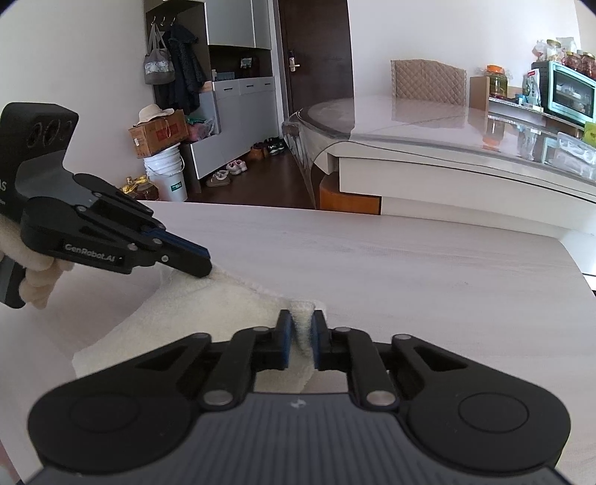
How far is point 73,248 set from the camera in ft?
0.405

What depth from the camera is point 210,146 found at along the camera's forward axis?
2.142 metres

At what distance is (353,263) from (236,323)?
0.396 ft

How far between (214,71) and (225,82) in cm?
15.4

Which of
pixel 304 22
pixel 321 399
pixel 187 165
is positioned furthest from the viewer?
pixel 304 22

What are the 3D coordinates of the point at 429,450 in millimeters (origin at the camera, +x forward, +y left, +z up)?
(38, -25, -37)

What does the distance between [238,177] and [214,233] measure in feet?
7.306

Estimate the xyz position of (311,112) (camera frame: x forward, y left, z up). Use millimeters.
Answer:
(444, -20, 247)

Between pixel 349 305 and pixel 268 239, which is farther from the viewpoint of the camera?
pixel 268 239

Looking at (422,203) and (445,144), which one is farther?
(422,203)

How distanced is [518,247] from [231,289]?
0.290 meters

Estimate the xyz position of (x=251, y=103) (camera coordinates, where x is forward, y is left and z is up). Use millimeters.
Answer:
(2570, 502, 1552)

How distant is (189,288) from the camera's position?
0.195 m

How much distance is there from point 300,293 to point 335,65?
332.5cm

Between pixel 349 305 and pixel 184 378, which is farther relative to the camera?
pixel 349 305

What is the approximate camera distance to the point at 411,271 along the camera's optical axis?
22.4 centimetres

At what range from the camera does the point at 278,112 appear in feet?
10.163

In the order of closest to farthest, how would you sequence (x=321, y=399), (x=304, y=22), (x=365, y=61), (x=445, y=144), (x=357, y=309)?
(x=321, y=399) < (x=357, y=309) < (x=445, y=144) < (x=365, y=61) < (x=304, y=22)

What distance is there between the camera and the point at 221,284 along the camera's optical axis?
0.643 ft

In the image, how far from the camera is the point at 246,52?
8.195 feet

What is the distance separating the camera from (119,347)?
0.477 ft

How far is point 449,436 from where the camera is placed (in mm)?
40

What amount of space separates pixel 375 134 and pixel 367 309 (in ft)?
0.581
